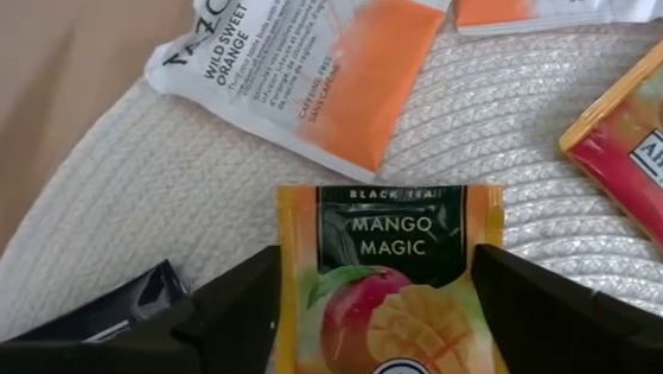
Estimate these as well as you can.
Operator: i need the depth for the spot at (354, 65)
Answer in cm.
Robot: 12.0 centimetres.
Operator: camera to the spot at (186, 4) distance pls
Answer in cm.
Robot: 13.3 centimetres.
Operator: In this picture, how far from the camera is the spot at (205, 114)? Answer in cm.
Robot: 12.3 centimetres.
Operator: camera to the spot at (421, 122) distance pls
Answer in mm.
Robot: 118 millimetres.
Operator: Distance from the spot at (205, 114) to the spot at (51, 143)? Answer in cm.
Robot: 5.1 centimetres.
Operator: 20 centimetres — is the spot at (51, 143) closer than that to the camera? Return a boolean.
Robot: True
